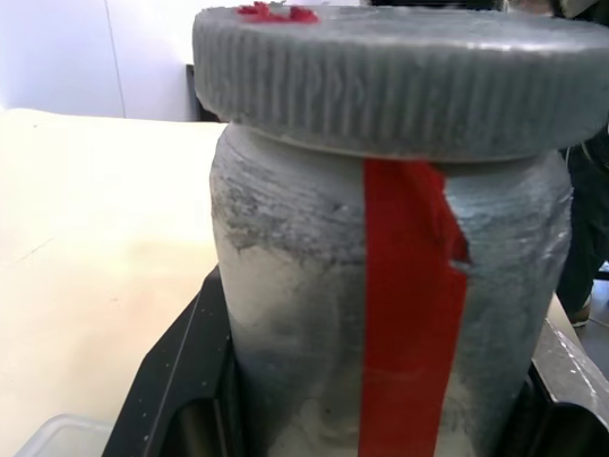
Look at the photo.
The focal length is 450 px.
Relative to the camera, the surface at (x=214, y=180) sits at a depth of 2.4 inches.
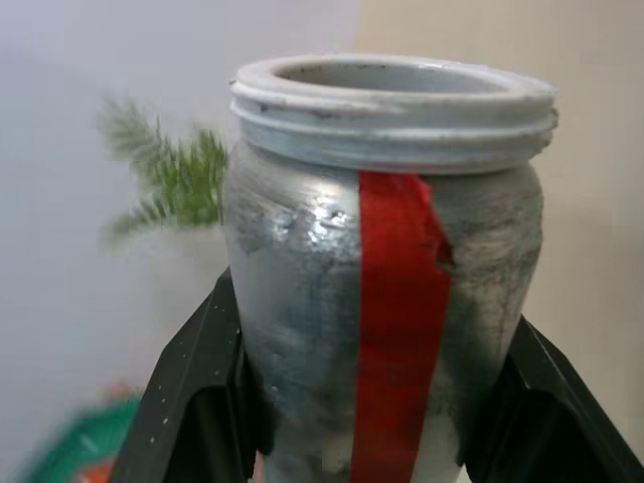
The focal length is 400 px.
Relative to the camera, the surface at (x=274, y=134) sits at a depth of 2.1 inches.
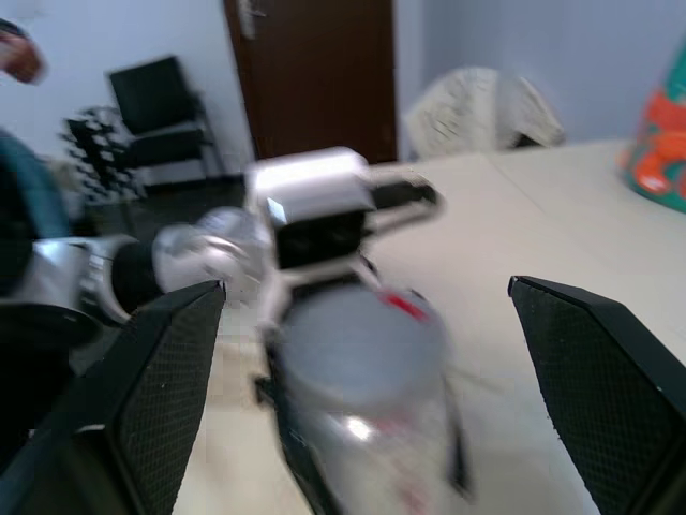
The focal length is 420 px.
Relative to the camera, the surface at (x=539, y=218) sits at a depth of 20.4 inches.
